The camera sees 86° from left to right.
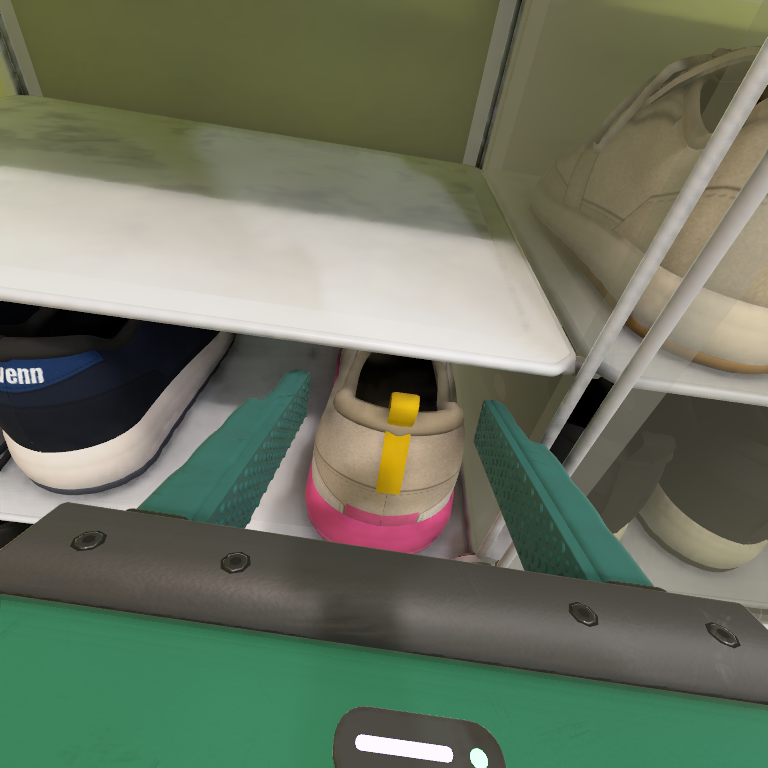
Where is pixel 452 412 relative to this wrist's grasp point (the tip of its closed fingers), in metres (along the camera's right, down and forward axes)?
(0.028, 0.002, -0.010)

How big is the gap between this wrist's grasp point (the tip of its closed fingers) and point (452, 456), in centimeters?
3.9

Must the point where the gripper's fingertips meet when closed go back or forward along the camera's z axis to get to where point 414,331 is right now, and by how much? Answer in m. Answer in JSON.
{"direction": "back", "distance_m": 0.050}

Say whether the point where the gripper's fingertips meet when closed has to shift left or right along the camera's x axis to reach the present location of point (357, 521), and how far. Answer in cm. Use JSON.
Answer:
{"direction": "left", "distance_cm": 2.0}

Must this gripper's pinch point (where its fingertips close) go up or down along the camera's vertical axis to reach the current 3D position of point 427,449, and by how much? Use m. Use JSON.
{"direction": "down", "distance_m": 0.020}

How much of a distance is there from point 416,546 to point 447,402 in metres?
0.094

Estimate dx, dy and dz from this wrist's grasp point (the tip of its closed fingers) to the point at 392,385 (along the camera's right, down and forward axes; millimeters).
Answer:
(2, -11, 132)

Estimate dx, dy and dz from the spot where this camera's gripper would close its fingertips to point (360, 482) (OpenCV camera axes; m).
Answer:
(-0.017, 0.038, 0.000)

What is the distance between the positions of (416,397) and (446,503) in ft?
0.318

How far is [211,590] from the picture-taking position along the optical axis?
62mm

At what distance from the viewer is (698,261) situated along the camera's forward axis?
0.362ft

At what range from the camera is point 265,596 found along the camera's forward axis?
6.2 cm

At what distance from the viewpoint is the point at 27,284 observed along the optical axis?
148 mm

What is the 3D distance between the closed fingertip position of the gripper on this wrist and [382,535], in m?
0.078

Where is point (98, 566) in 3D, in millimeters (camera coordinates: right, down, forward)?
(-44, 28, 63)

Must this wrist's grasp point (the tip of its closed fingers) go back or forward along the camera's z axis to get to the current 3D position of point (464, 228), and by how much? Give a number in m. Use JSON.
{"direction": "forward", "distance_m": 0.047}

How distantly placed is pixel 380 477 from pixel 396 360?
0.611ft

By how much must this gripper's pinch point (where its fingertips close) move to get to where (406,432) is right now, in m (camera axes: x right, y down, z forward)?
(0.005, 0.011, -0.018)

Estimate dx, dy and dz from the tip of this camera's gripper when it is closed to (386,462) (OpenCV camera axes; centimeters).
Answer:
(-0.4, 2.6, -1.2)

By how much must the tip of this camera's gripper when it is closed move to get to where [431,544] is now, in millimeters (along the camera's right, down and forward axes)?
(26, 92, 57)
